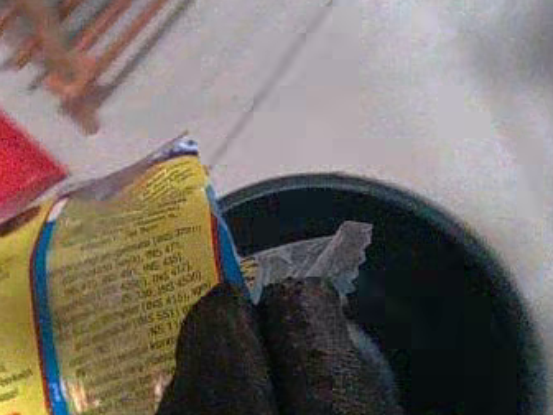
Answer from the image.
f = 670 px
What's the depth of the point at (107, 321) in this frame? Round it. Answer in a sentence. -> From the look of it, the point at (107, 321) is 5 inches from the camera.
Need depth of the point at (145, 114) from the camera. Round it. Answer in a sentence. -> The point at (145, 114) is at a depth of 28 inches.
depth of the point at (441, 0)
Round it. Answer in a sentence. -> The point at (441, 0) lies at roughly 31 inches from the camera.
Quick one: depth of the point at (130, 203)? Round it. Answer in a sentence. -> The depth of the point at (130, 203) is 5 inches.
